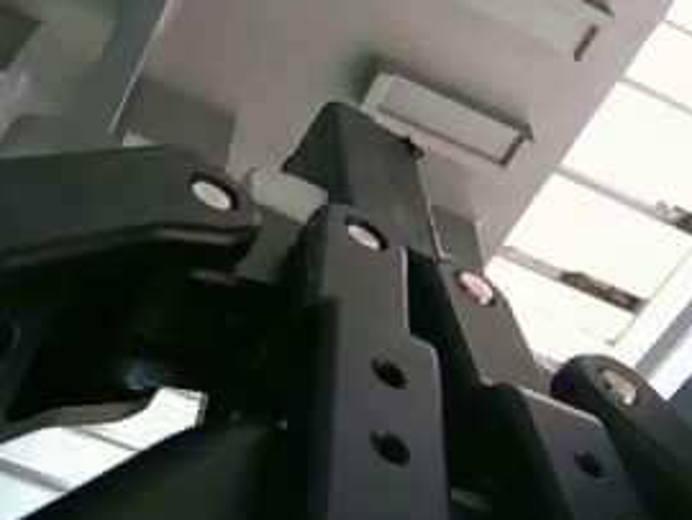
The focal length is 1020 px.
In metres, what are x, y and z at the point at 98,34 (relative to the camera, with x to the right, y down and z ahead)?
(-0.081, -0.074, 0.325)

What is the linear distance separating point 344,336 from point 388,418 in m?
0.012

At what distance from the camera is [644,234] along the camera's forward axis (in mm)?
379

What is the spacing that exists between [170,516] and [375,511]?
0.052ft

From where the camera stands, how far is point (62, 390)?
109mm

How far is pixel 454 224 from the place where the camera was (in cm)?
35.4

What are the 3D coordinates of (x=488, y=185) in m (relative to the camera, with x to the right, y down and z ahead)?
(0.049, -0.026, 0.357)

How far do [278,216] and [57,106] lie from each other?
23.0 cm

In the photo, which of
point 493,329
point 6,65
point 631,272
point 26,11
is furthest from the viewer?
point 631,272

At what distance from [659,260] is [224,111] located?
0.563 feet

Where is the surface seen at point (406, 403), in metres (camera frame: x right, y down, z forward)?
(0.005, 0.013, 0.095)

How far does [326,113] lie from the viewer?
0.168m

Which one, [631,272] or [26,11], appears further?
[631,272]

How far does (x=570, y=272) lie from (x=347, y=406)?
31.5cm

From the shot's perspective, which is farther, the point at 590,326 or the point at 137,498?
the point at 590,326

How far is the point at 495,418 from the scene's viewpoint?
106 mm

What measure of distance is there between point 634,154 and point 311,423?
0.974 feet

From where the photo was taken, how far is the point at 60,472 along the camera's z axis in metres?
0.449

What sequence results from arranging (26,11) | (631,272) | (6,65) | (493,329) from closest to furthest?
(493,329), (6,65), (26,11), (631,272)

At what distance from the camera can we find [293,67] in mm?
332

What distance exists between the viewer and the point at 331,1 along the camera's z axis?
0.319 m

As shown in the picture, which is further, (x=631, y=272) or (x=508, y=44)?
(x=631, y=272)

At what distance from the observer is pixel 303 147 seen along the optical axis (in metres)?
0.167
